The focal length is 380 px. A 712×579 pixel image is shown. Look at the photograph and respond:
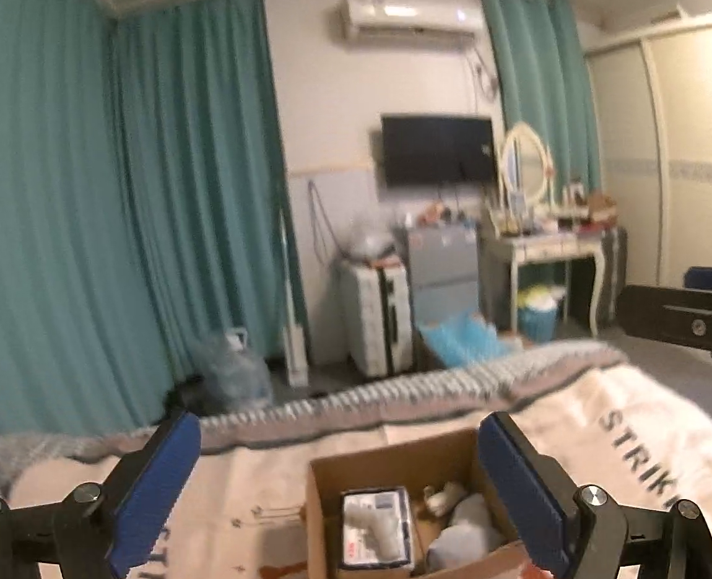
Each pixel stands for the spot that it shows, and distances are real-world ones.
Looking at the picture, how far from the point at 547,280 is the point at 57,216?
8.933 feet

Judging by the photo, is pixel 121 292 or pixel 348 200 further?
pixel 348 200

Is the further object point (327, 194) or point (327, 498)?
point (327, 194)

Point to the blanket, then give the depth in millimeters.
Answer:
[240, 489], 483 millimeters

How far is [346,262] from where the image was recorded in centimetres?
203.6

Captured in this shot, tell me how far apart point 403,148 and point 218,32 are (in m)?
1.331

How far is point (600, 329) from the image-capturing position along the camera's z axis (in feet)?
7.310

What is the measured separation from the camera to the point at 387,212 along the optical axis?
2.179 metres

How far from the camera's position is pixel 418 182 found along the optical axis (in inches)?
85.36

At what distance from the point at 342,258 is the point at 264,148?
30.94 inches

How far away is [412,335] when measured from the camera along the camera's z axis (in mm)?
1963

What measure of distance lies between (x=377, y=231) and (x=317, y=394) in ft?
3.002

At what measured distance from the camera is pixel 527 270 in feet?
7.499

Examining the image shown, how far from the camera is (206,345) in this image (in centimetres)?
195.7

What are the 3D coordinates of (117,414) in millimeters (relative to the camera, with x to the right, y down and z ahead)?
(-997, 515, 1312)

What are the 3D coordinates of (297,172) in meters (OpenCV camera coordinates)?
(-0.325, -0.665, 2.080)

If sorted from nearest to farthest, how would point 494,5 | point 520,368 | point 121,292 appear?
1. point 520,368
2. point 121,292
3. point 494,5

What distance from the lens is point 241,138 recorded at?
200.1 centimetres
